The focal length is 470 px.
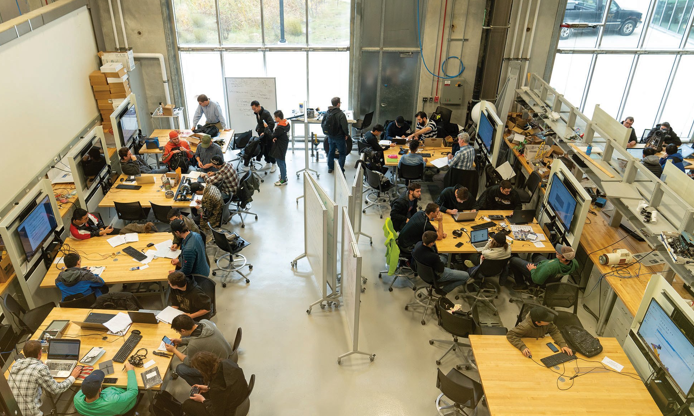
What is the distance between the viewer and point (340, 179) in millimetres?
6198

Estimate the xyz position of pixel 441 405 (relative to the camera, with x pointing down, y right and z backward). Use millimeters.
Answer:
(2084, 994, -5008)

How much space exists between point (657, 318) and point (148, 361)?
4.71m

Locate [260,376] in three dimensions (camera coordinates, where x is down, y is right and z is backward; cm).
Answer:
(190, -98, -529)

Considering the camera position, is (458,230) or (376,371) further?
(458,230)

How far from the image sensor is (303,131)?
11.2 meters

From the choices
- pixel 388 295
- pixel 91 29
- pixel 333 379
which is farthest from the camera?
pixel 91 29

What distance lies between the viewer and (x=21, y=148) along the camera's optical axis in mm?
6593

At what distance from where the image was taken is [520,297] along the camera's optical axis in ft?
21.4

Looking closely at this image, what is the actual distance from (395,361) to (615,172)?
3.94 meters

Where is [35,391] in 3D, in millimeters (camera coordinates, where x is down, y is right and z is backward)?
(1597, -2709, -4005)

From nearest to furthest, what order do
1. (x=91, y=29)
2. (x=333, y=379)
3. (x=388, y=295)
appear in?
(x=333, y=379), (x=388, y=295), (x=91, y=29)

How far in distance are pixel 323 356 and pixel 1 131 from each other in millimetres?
5186

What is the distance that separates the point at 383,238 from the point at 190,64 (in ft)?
19.1

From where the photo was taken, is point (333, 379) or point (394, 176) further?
point (394, 176)

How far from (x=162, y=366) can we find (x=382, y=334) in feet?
8.64

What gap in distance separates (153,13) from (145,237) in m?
5.36

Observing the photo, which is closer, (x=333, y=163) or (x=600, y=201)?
(x=600, y=201)

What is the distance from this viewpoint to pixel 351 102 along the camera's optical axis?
34.6 feet

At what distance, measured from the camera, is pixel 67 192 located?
7.02 metres

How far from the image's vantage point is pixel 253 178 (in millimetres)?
7811

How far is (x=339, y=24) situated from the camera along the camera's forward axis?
982 centimetres

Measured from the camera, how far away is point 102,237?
6251 millimetres
